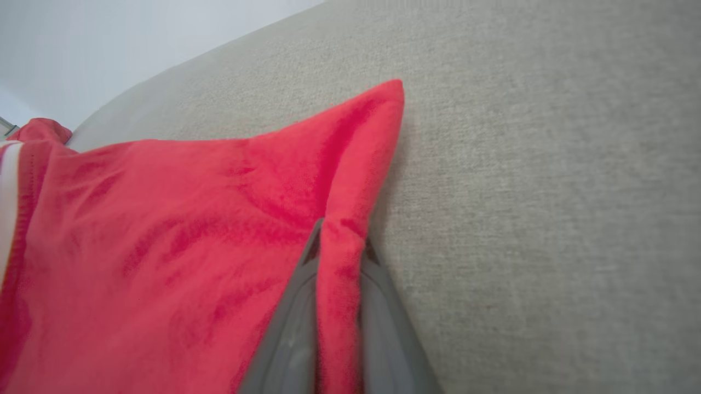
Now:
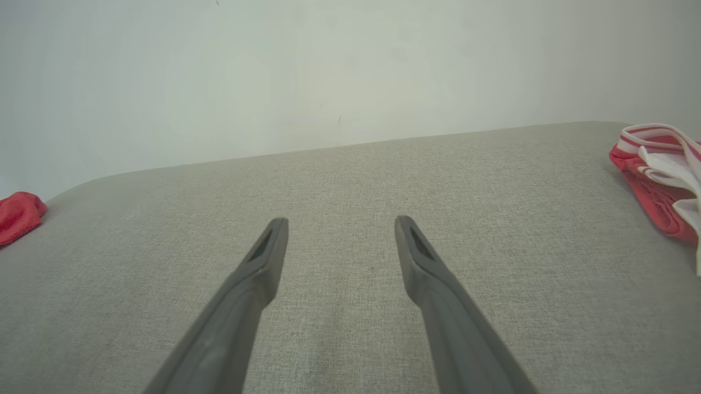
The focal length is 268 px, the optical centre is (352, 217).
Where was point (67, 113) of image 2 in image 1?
[68, 31]
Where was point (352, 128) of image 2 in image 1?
out of view
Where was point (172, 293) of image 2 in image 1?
hidden
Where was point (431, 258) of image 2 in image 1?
on the gripper
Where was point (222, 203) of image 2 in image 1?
[235, 74]
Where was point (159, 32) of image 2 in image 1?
out of view
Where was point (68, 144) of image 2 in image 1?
[84, 70]
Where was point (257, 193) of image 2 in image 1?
[278, 51]
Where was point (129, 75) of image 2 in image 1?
out of view
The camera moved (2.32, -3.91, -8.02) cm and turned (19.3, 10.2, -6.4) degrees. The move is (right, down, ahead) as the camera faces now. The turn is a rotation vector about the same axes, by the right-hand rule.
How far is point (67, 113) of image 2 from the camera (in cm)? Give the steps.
In image 1: (68, 31)
Lens distortion: too large to triangulate
Depth ≈ 62.6 cm
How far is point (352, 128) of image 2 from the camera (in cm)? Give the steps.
In image 1: out of view, so can't triangulate
Depth ≈ 57.9 cm
